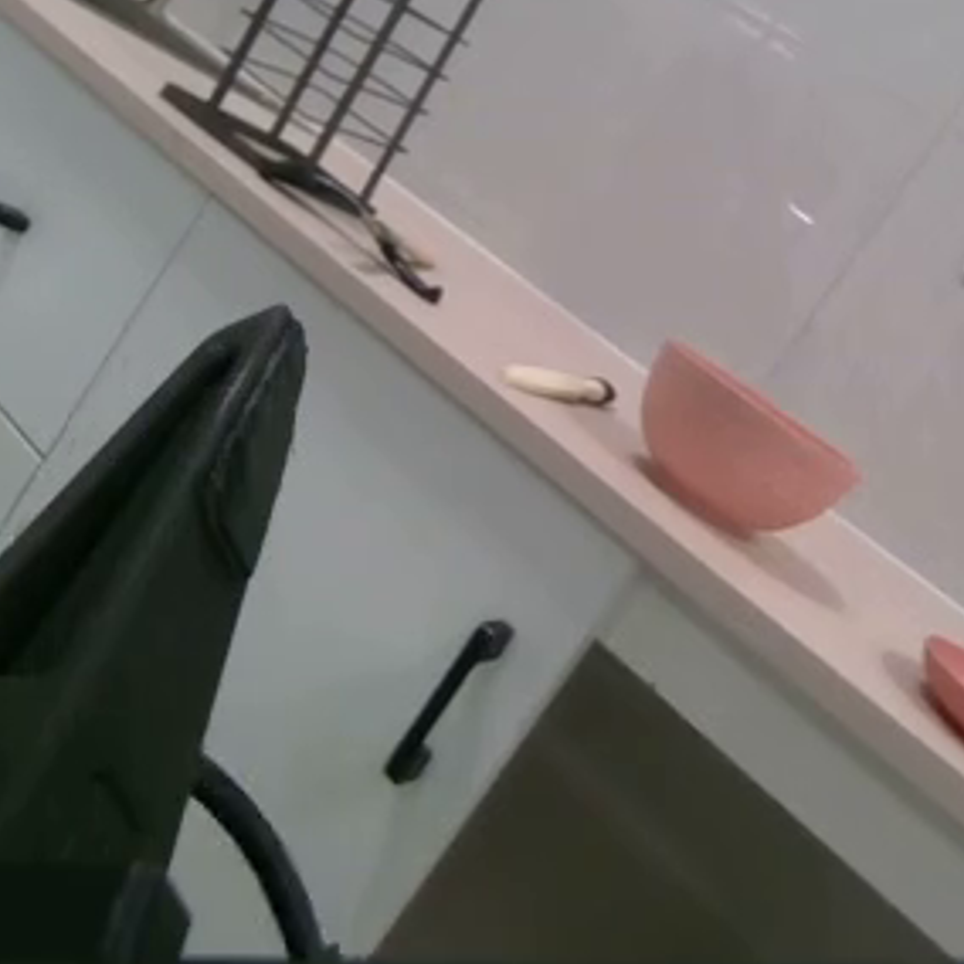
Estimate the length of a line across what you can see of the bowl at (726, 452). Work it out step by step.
Real span ≈ 12.4 cm
Endpoints: (643, 393), (817, 518)
Span in the image = √((817 - 643)² + (518 - 393)²) = 214 px
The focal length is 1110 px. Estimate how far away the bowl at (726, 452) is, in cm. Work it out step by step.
Distance from the camera = focal length · real span / span in the image = 1110 · 12.4 / 214 = 64.3 cm
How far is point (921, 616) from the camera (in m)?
0.844
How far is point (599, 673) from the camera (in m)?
0.562
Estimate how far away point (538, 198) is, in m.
1.334
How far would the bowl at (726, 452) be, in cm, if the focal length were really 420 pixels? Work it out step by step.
Distance from the camera = focal length · real span / span in the image = 420 · 12.4 / 214 = 24.3 cm
